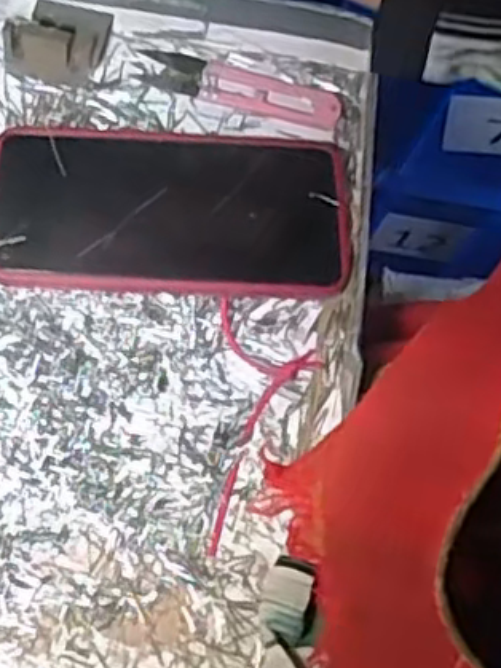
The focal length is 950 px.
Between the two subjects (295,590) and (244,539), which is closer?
(295,590)

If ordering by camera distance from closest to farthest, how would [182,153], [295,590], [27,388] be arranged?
1. [295,590]
2. [27,388]
3. [182,153]

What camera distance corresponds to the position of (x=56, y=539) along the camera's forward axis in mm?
379

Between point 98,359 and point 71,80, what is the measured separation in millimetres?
142

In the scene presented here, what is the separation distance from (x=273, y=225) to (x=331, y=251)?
2.8 centimetres

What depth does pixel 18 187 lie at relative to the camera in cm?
41.1

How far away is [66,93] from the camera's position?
448 millimetres

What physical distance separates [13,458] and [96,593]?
0.206 ft

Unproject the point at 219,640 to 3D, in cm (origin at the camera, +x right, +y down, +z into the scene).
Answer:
(-1.3, 12.0, 37.9)

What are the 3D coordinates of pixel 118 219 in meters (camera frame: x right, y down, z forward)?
(-0.058, -0.051, 0.414)

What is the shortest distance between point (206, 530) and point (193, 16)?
24.8 cm

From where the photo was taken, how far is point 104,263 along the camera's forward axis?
40.7cm

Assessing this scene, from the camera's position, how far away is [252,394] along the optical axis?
0.414m

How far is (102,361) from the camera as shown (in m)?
0.405

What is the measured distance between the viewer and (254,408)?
1.353 feet

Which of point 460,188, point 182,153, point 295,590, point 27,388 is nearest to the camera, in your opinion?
point 295,590

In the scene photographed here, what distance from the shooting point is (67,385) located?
39.6 centimetres

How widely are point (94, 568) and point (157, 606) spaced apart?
0.095 ft

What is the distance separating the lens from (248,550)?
39.3cm

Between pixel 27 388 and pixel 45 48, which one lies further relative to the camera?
pixel 45 48

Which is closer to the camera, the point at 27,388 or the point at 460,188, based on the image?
the point at 27,388

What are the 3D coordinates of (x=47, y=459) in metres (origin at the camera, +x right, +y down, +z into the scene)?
(-0.083, 0.051, 0.385)

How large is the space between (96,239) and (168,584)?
0.148 m
